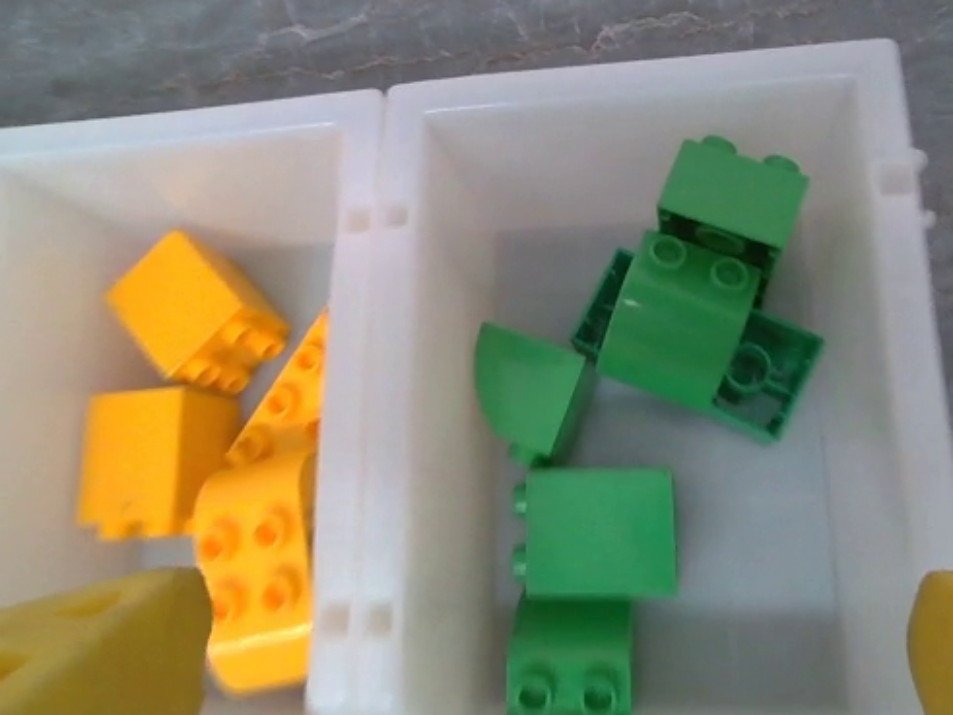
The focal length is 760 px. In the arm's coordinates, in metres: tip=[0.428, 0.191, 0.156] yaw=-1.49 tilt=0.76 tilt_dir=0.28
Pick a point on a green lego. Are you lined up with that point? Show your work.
Green lego: at (567, 653)
Spot straight below the gripper: (640, 574)
Gap right in the picture ≈ -0.020 m
Gap up in the picture ≈ -0.018 m
Picture right, in the arm's axes = (cos(yaw), sin(yaw)) = (cos(-1.49), sin(-1.49)) = (0.081, -0.997)
Picture up, in the arm's axes = (-sin(yaw), cos(yaw)) = (0.997, 0.081)
Move = gap right · picture right + gap up · picture up = -0.020 · (0.081, -0.997) + (-0.018) · (0.997, 0.081) = (-0.020, 0.018) m
Goal = tip + move = (0.428, 0.191) + (-0.020, 0.018) = (0.408, 0.209) m
Length of the move = √((-0.020)² + 0.018²) = 0.027 m
Lined up (within 0.02 m)? 0.027 ≥ 0.02, so no
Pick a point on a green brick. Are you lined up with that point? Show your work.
Green brick: at (534, 385)
Spot straight below the gripper: (640, 574)
Gap right in the picture ≈ -0.027 m
Gap up in the picture ≈ 0.049 m
Picture right, in the arm's axes = (cos(yaw), sin(yaw)) = (cos(-1.49), sin(-1.49)) = (0.081, -0.997)
Picture up, in the arm's axes = (-sin(yaw), cos(yaw)) = (0.997, 0.081)
Move = gap right · picture right + gap up · picture up = -0.027 · (0.081, -0.997) + 0.049 · (0.997, 0.081) = (0.047, 0.031) m
Goal = tip + move = (0.428, 0.191) + (0.047, 0.031) = (0.475, 0.222) m
Length of the move = √(0.047² + 0.031²) = 0.056 m
Lined up (within 0.02 m)? 0.056 ≥ 0.02, so no
